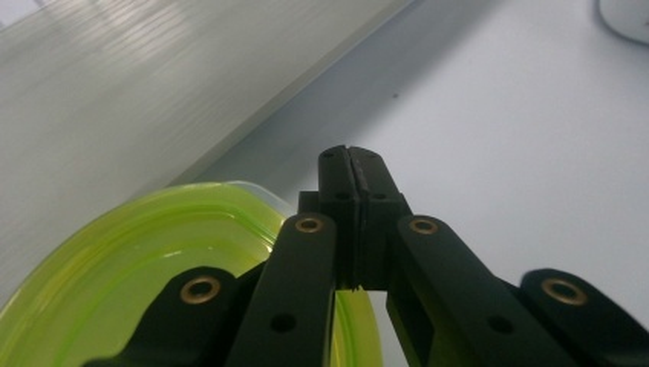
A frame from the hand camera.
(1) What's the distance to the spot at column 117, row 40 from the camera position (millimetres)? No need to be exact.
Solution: 188 mm
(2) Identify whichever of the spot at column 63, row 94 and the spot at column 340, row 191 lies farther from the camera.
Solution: the spot at column 63, row 94
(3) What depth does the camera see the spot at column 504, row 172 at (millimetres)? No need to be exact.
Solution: 174 mm
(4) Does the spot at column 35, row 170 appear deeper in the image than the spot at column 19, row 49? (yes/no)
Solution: no
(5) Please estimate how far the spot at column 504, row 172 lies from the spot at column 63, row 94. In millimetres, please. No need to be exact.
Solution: 238 mm
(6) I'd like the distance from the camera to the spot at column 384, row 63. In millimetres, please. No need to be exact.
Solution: 200 mm
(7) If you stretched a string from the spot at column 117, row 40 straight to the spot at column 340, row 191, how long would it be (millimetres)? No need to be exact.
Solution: 178 mm
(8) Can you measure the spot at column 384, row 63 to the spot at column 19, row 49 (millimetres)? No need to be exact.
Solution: 210 mm
